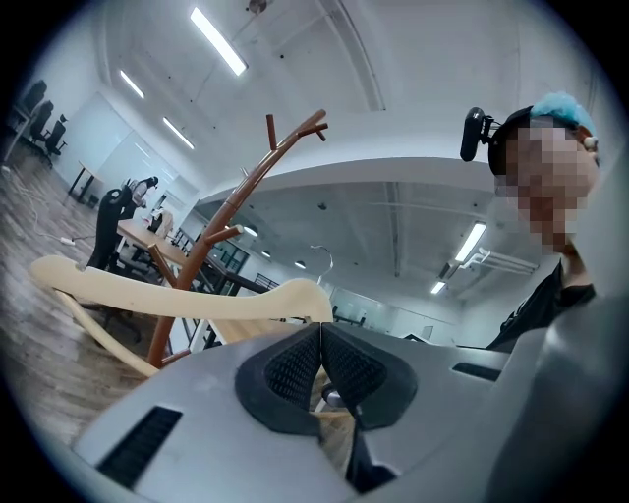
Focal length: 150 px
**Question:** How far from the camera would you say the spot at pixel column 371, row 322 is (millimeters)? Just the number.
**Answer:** 5297

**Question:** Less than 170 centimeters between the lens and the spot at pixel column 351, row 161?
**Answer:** Yes.

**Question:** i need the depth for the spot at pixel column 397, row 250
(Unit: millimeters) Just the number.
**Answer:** 3815

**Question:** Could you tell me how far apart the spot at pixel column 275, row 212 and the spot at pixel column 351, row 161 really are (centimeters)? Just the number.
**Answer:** 418.2

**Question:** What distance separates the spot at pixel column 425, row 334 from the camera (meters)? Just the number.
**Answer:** 3.619

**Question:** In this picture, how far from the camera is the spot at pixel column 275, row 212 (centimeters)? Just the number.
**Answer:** 481.5

